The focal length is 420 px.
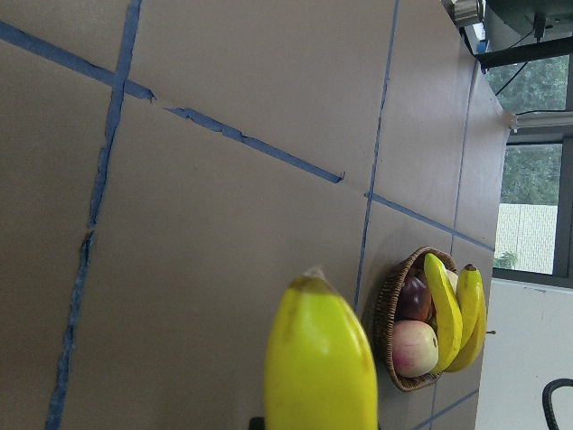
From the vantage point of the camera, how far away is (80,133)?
280 mm

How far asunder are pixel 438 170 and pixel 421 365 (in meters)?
0.388

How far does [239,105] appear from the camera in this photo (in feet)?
1.286

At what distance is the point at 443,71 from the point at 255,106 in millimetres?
542

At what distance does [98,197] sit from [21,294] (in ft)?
0.253

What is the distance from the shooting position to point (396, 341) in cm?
60.0

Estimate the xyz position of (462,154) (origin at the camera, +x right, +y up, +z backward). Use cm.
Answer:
(38.7, 13.4, -92.7)

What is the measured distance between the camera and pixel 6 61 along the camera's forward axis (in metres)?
0.244

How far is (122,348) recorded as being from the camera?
31.3 centimetres

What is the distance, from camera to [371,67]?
0.583 m

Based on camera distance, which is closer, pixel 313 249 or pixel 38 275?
pixel 38 275

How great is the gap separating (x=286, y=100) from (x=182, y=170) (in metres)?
0.157

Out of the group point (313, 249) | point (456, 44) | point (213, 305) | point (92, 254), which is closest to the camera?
point (92, 254)

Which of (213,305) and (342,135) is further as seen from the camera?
(342,135)

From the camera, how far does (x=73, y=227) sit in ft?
0.919

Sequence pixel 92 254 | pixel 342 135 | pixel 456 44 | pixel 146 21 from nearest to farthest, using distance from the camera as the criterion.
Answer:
pixel 92 254 < pixel 146 21 < pixel 342 135 < pixel 456 44

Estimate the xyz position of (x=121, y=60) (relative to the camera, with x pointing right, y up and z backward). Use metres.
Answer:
(-0.117, 0.110, -0.300)

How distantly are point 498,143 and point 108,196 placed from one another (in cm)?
114.9

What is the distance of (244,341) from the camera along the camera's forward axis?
41.6 cm

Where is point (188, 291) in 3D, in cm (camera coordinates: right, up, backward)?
(-8.4, -6.5, -35.8)

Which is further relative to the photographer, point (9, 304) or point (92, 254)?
point (92, 254)

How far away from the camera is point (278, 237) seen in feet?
1.475

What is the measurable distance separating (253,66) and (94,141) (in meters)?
0.179
